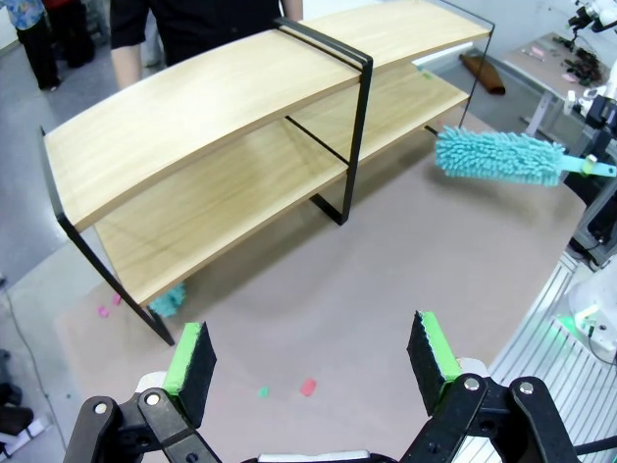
- What depth does the camera see point 602,229 at, in centimeters?
- 158.0 cm.
- Point 499,416 to point 142,263, how far, in centimeters?
- 48.7 cm.
- Guess how far point 29,118 is from the lens. Answer in centimeters.
- 224.5 cm.
- How much farther than point 142,263 is point 468,217 from the camera, in centimeters?
- 26.6 cm.
